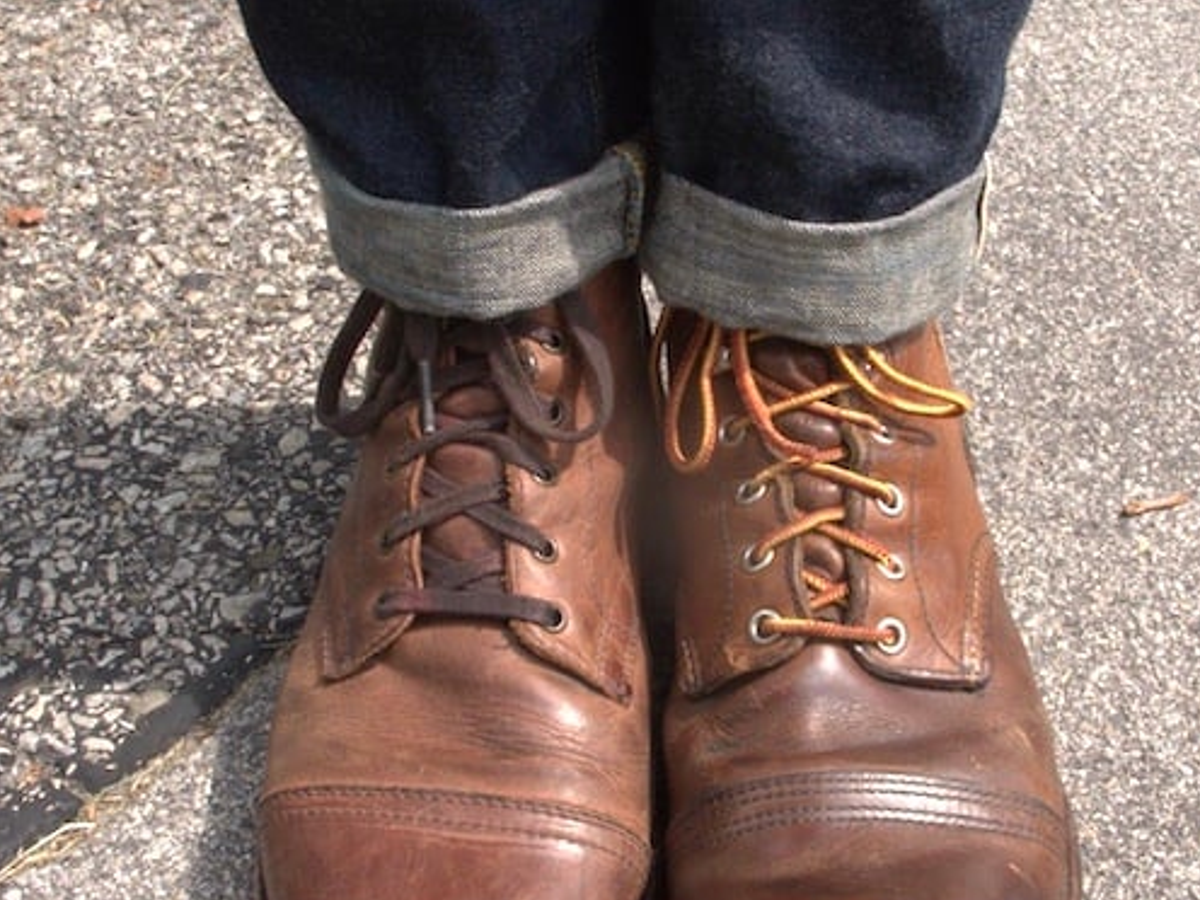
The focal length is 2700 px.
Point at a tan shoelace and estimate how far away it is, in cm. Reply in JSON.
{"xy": [802, 456], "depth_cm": 83.9}
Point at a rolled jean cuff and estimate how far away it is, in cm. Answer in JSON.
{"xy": [811, 262], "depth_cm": 79.1}
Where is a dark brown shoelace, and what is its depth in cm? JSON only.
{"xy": [463, 436], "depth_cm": 83.9}
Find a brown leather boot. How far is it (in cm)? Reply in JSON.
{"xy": [463, 731], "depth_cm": 81.9}
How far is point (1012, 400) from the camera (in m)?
1.049
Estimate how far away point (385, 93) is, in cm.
76.2
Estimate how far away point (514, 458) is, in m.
0.837
